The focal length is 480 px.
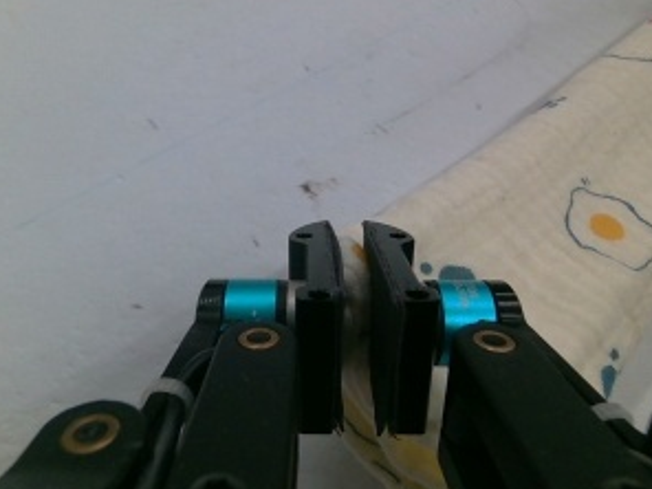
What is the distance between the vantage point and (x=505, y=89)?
0.207 metres

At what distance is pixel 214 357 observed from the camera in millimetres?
65

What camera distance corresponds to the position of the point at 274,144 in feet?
0.548

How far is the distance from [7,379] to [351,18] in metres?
0.188

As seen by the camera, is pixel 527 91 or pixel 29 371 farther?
pixel 527 91

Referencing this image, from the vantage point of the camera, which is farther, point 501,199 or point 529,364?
point 501,199

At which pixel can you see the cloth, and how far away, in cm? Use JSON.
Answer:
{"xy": [540, 227], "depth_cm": 16.0}

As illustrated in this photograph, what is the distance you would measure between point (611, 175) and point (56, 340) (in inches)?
7.46

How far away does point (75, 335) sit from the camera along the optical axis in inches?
4.79

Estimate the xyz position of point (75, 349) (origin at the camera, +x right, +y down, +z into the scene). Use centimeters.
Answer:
(-6.5, 2.7, 12.0)

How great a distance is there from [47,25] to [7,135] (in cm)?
5.5

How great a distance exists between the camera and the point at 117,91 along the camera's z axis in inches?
6.48

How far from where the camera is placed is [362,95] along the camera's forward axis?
0.616ft

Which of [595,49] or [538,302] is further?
[595,49]

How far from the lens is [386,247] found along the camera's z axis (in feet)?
0.310

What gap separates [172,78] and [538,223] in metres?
0.138

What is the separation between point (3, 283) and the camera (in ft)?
0.408

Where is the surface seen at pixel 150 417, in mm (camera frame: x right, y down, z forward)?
(-22, 22, 59)
